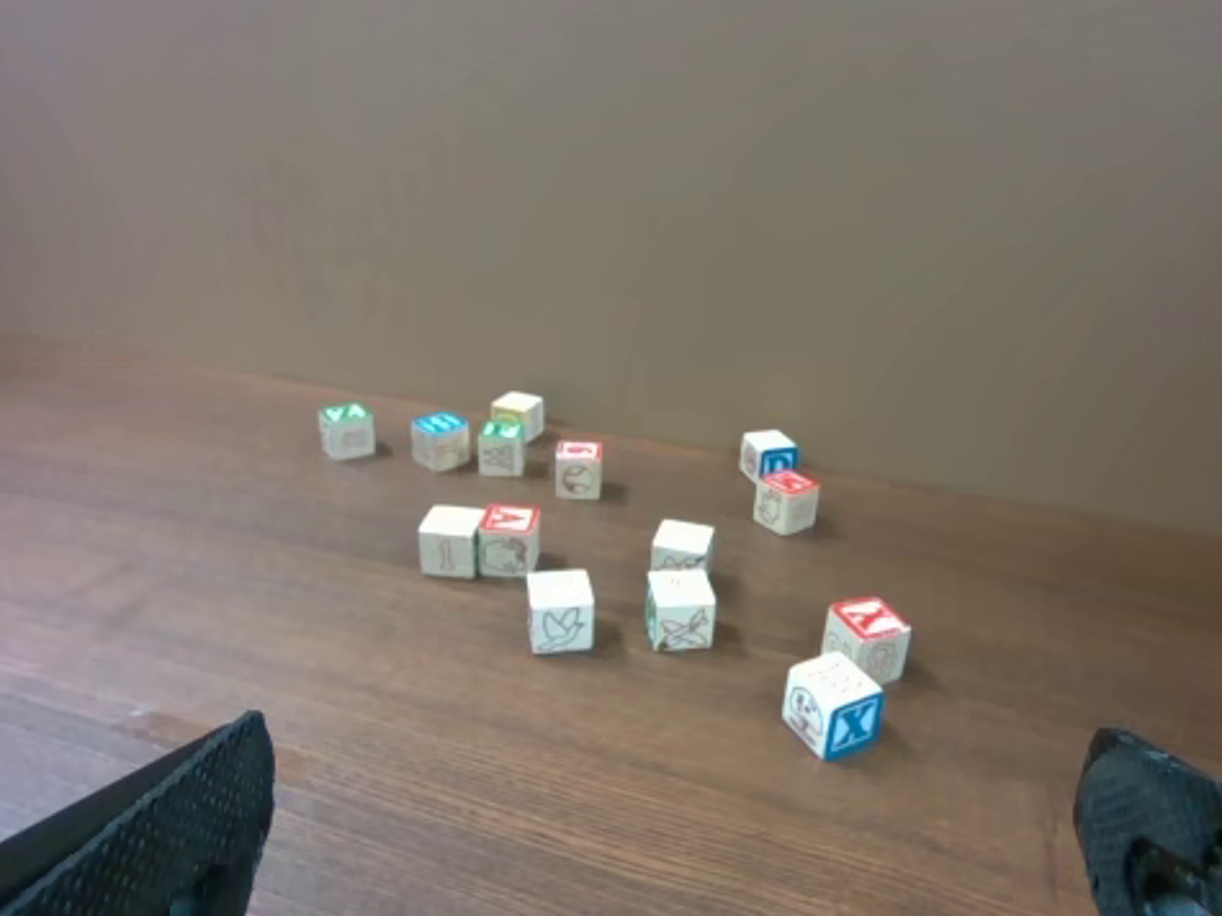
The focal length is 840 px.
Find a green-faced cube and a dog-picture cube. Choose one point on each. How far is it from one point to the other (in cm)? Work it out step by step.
Green-faced cube: at (343, 420), depth ~ 58.3 cm
Dog-picture cube: at (870, 634), depth ~ 39.3 cm
Gap across the image ~ 34.3 cm
Depth gap = 58.3 - 39.3 = 19.0 cm
Total distance = sqrt(gap across the image**2 + depth gap**2) = sqrt(34.3**2 + 19.0**2) = 39.2 cm
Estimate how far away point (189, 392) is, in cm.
69.2
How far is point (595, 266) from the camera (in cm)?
62.3
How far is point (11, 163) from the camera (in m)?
0.726
